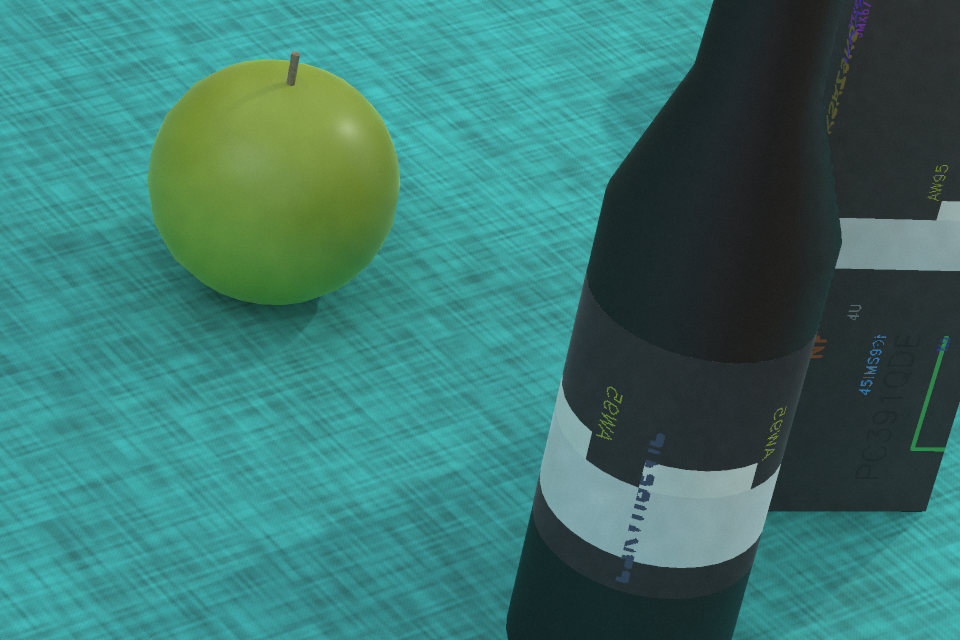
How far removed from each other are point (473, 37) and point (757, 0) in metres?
0.387

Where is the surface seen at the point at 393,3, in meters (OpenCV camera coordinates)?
(-0.030, -0.109, 1.221)

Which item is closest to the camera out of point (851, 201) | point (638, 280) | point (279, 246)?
point (638, 280)

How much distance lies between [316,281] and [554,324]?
0.274ft

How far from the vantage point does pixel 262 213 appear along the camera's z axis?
1.016 meters

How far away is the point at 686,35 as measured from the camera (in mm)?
1239

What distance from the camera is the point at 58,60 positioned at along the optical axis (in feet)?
3.781

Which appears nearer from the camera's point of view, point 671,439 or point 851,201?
point 671,439

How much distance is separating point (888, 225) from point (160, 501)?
0.696 feet

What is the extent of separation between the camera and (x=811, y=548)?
1.007m

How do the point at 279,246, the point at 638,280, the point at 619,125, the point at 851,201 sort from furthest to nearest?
the point at 619,125 > the point at 279,246 > the point at 851,201 > the point at 638,280

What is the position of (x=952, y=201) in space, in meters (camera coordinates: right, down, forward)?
(0.128, -0.032, 0.965)

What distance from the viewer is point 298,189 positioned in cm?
101.6

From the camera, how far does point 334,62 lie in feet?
3.877

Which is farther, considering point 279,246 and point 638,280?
point 279,246

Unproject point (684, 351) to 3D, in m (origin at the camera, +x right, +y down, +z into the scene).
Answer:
(0.050, 0.008, 0.868)

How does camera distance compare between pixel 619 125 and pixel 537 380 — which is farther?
pixel 619 125

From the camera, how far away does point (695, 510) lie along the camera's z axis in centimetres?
89.5

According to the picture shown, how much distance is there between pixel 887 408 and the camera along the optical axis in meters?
1.004

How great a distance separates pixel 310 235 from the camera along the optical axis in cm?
102.0

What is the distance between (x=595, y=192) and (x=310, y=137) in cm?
15.1

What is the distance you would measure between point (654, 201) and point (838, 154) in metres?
0.104

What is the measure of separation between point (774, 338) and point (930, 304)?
4.98 inches
